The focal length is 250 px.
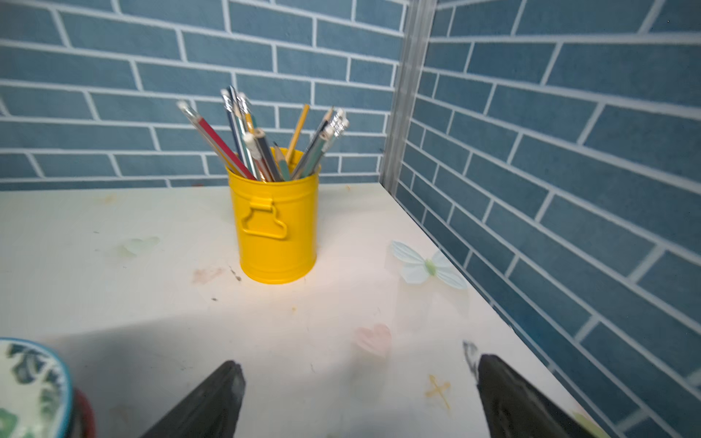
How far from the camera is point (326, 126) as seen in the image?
227 millimetres

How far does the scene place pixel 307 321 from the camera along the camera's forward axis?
24.9cm

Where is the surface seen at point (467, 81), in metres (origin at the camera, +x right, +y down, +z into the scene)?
(0.171, -0.203, 0.369)

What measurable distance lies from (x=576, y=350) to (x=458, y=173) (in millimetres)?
256

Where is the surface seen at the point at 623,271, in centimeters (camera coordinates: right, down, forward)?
(24.5, 3.7, 22.3)

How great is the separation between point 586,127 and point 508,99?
0.100m

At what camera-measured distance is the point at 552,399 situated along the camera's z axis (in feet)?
0.730

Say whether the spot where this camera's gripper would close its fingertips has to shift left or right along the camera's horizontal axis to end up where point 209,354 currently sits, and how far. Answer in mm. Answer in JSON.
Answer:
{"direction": "left", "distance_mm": 123}

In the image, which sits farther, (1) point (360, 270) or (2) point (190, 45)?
(2) point (190, 45)

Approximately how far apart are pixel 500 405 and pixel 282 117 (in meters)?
0.463

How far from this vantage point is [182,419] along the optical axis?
6.4 cm

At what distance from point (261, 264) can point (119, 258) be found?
0.165 metres

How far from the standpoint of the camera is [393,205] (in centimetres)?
47.8

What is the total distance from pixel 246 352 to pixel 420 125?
442 millimetres

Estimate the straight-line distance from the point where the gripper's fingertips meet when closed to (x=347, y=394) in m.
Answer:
0.131

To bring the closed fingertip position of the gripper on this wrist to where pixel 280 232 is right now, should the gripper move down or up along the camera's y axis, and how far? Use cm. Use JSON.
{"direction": "up", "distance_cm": 4.5}

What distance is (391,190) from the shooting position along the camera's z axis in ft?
1.876

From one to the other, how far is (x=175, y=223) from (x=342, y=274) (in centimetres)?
24.5

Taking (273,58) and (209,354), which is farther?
(273,58)

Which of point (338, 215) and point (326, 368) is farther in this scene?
point (338, 215)

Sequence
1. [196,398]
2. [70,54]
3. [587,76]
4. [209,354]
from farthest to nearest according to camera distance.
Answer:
[70,54]
[587,76]
[209,354]
[196,398]

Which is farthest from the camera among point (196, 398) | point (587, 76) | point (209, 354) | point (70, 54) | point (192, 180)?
point (192, 180)

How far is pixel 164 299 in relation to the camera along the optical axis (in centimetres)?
24.5

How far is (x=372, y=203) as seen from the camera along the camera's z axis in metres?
0.472

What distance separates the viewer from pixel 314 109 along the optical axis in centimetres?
44.9

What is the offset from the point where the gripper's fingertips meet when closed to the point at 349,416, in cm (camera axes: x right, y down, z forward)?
(-0.4, 8.5, 9.4)

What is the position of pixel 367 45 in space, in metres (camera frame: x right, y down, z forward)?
(0.023, -0.291, 0.423)
